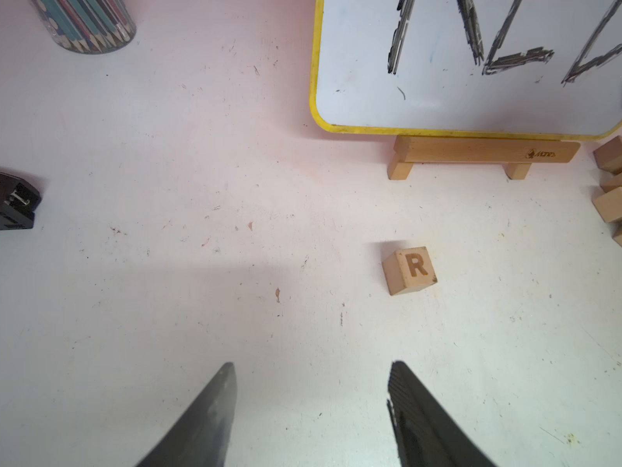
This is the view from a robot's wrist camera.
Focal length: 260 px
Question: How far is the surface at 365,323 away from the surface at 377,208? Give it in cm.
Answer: Around 10.5 cm, point to point.

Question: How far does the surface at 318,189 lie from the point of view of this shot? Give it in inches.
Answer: Estimated at 10.2 in.

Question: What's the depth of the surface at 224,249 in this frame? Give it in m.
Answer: Somewhere near 0.220 m.

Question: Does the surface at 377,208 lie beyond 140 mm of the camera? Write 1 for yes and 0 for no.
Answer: 1

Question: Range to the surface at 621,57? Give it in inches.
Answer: About 9.1 in from the camera.

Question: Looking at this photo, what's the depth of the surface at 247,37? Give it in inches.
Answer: Approximately 13.1 in.

